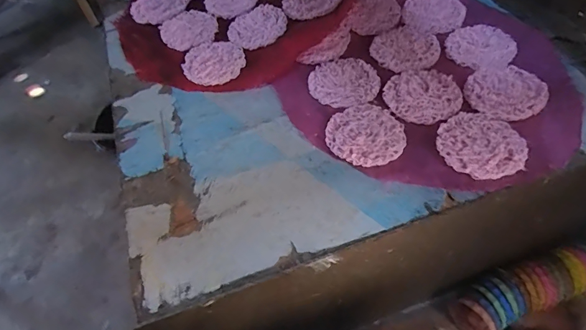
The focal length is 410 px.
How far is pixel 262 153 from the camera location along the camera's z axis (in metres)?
0.433

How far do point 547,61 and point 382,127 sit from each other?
21.6cm

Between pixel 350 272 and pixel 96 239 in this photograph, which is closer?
pixel 350 272

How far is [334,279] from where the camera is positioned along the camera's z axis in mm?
400

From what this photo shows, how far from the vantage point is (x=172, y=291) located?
347mm

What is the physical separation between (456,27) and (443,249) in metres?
0.279

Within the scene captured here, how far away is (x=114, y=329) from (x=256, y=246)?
1228 millimetres

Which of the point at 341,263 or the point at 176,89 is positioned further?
the point at 176,89

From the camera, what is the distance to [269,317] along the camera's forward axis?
0.409 metres

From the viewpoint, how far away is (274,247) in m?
0.363

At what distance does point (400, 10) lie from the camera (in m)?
0.552

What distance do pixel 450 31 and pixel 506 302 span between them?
335 mm

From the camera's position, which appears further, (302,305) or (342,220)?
(302,305)

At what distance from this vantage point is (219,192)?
407 mm

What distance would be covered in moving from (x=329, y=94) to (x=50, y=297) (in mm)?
1346

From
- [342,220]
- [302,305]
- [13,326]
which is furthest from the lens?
[13,326]

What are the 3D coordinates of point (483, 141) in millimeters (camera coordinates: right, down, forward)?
(185, -23, 404)

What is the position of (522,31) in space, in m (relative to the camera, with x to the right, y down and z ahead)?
(0.282, -0.164, 0.509)

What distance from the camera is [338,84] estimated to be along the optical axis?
0.478 m

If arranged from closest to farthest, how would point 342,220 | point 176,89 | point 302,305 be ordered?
point 342,220, point 302,305, point 176,89

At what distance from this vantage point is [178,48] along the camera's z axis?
54.8 centimetres

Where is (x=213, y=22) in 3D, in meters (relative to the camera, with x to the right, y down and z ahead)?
(-0.110, -0.198, 0.574)

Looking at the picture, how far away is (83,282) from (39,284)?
0.528 feet
